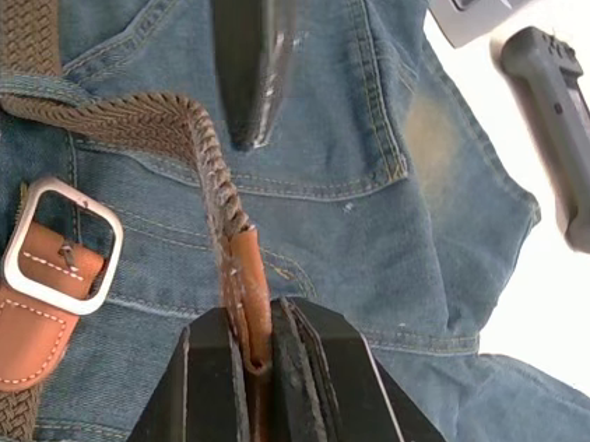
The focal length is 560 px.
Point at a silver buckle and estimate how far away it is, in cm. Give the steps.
Location: (49, 185)
Edges: (15, 228), (115, 264)
Apparent size = sqrt((115 - 15)^2 + (264 - 228)^2) = 106 px
Physical size: about 4.0 cm
Distance from the camera = focal length * physical size / apparent size = 560 * 4.0 / 106 = 21.1 cm
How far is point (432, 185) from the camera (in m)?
0.40
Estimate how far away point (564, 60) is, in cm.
53.2
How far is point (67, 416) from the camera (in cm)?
20.7
